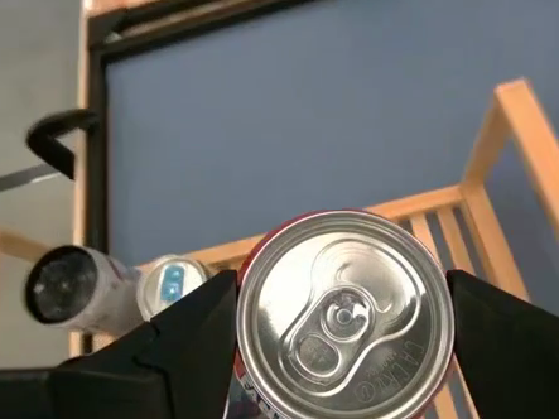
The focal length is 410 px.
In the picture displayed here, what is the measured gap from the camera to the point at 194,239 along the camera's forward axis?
475 mm

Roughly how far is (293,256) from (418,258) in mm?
35

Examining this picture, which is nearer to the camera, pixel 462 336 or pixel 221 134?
pixel 462 336

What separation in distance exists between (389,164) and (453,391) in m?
0.246

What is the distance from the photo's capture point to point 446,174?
0.448 meters

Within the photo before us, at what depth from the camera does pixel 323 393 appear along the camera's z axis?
10.7 centimetres

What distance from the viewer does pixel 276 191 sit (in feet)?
1.577

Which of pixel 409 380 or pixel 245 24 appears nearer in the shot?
pixel 409 380

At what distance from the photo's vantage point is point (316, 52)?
1.850ft

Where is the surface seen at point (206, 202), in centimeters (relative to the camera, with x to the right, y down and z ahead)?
(-8.6, -0.8, 49.4)

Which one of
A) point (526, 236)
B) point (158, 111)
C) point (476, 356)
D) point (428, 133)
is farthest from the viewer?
point (158, 111)

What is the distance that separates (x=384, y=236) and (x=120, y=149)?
0.509m

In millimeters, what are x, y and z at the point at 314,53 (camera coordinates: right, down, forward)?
(49, -214, 563)

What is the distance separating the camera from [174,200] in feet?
1.654

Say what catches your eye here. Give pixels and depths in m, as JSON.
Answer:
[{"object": "red canned beverage", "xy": [342, 327], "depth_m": 0.111}]

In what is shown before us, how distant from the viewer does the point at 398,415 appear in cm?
10.1

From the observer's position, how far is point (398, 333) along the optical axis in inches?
4.24

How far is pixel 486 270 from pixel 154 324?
1.239ft
